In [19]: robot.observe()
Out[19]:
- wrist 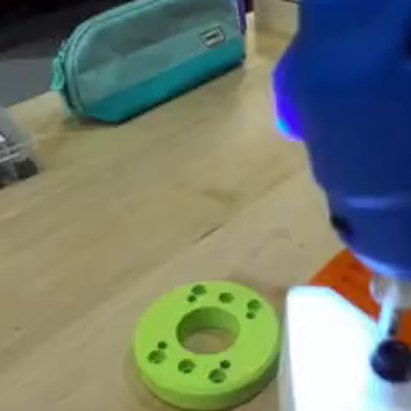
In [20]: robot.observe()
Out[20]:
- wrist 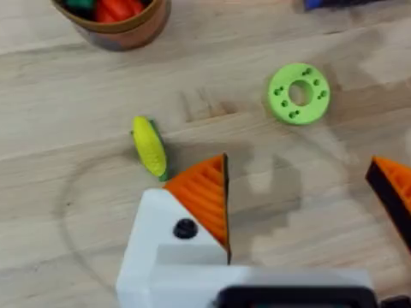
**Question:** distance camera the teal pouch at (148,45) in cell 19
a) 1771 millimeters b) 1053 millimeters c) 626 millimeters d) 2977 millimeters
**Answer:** c

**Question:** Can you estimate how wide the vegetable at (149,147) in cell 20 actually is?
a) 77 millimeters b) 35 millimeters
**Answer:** b

